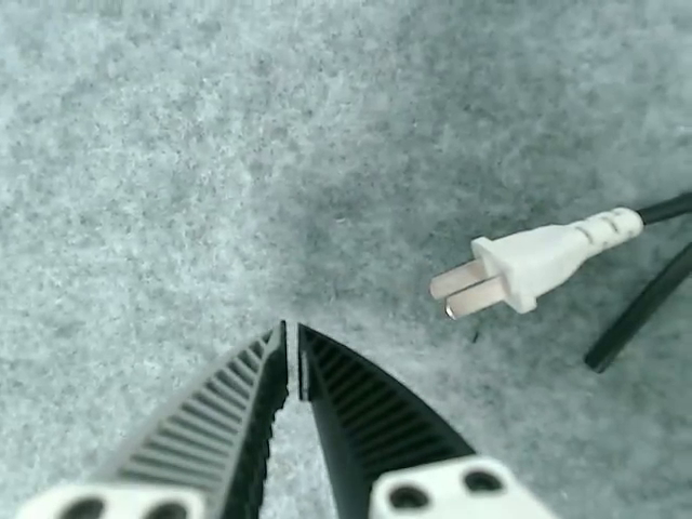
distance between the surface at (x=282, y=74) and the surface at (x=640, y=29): 94 mm.
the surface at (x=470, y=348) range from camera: 139 mm.
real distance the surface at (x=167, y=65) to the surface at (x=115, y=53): 16 mm.
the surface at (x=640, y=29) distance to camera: 125 mm.
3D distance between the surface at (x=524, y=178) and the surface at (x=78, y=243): 131 mm.
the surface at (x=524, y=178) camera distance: 132 mm.
